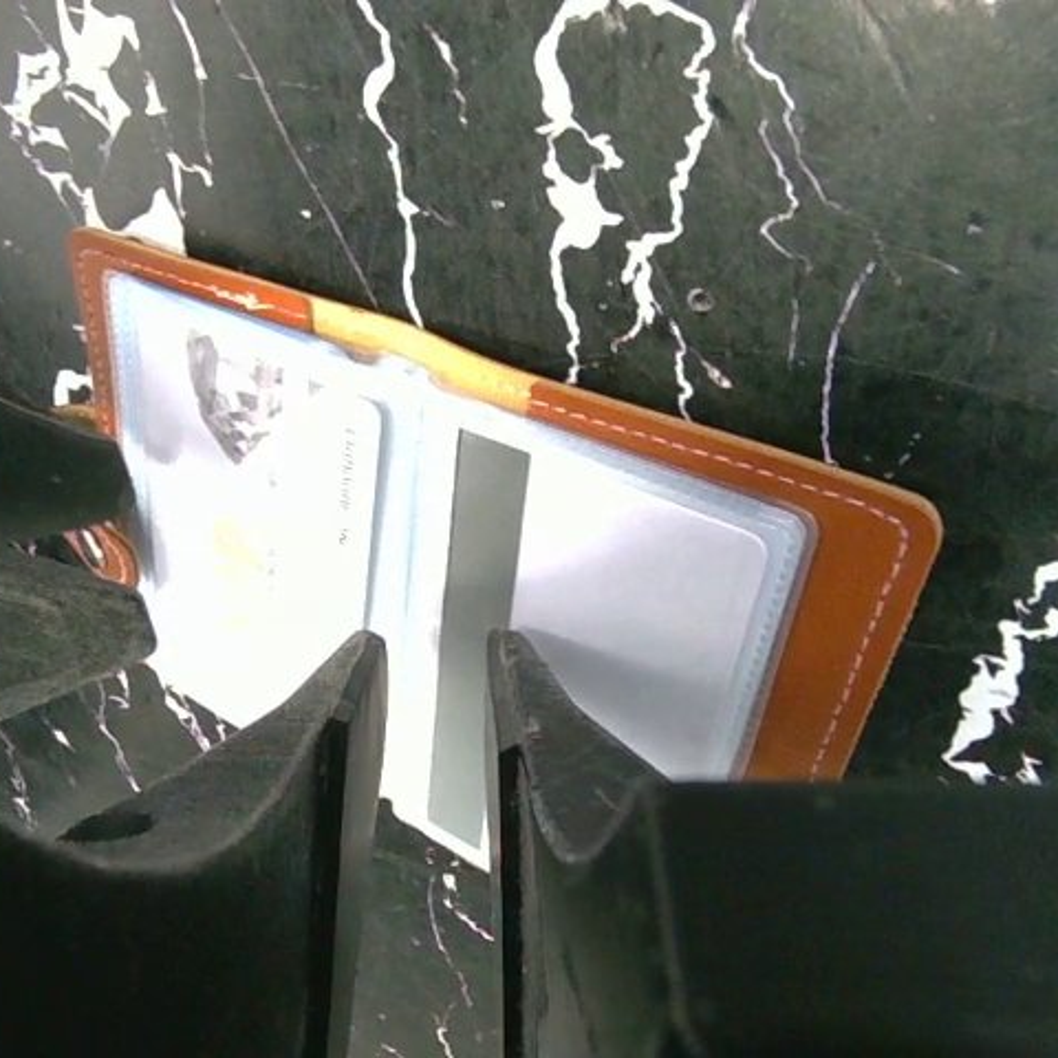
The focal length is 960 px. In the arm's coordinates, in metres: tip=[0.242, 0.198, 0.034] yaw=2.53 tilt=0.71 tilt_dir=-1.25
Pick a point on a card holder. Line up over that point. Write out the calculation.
Card holder: at (397, 490)
Going straight down, the gripper lands at: (475, 615)
Error right in the image ≈ -0.015 m
Error up in the image ≈ 0.019 m
Image right, in the arm's axes = (cos(yaw), sin(yaw)) = (cos(2.53), sin(2.53)) = (-0.819, 0.574)
Image up, in the arm's axes = (-sin(yaw), cos(yaw)) = (-0.574, -0.819)
Move = error right × image right + error up × image up = -0.015 × (-0.819, 0.574) + 0.019 × (-0.574, -0.819) = (0.001, -0.024) m
Goal = tip + move = (0.242, 0.198) + (0.001, -0.024) = (0.243, 0.174) m
Distance to move = √(0.001² + (-0.024)²) = 0.024 m
Already lined up (within 0.02 m)? 0.024 ≥ 0.02, so no
